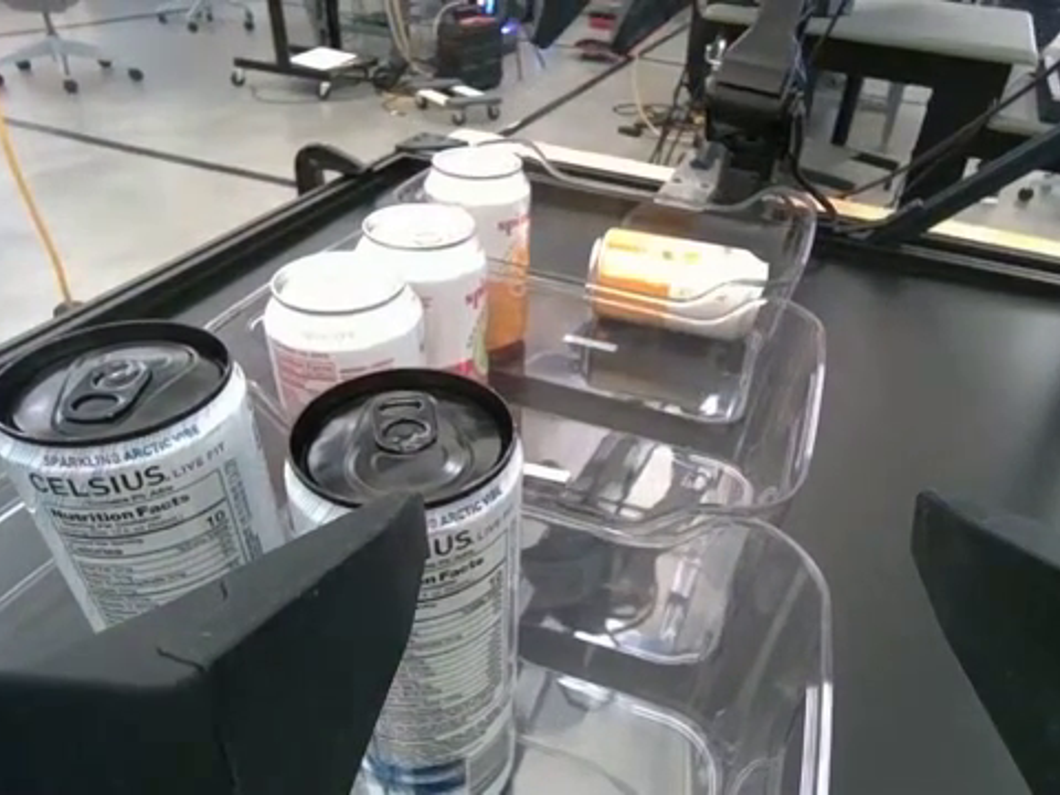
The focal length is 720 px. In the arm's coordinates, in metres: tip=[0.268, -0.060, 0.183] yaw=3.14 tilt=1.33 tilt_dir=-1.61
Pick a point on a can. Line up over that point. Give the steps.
Can: pixel (126, 442)
Spot straight below the gripper: below the picture
Error right in the picture ≈ -0.117 m
Error up in the picture ≈ 0.051 m
Picture right, in the arm's axes = (cos(yaw), sin(yaw)) = (cos(3.14), sin(3.14)) = (-1.000, 0.002)
Picture up, in the arm's axes = (-sin(yaw), cos(yaw)) = (-0.002, -1.000)
Move = error right * picture right + error up * picture up = -0.117 * (-1.000, 0.002) + 0.051 * (-0.002, -1.000) = (0.117, -0.051) m
Goal = tip + move = (0.268, -0.060) + (0.117, -0.051) = (0.385, -0.111) m
Length of the move = sqrt(0.117^2 + (-0.051)^2) = 0.128 m
Lined up already (within 0.02 m)? 0.128 >= 0.02, so no
